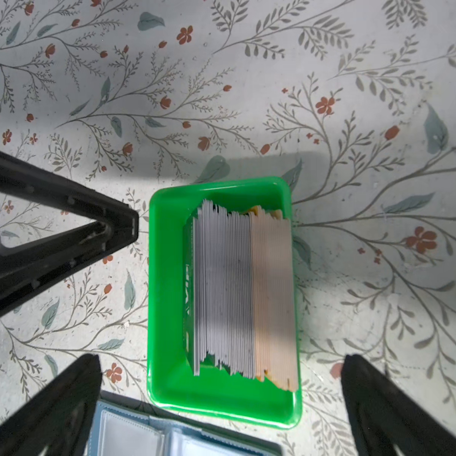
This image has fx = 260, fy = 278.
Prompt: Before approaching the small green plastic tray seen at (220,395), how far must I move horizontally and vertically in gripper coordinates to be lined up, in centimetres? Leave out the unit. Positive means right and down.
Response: [0.1, 7.1]

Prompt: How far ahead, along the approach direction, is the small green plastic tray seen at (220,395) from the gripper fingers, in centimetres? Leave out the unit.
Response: 3.4

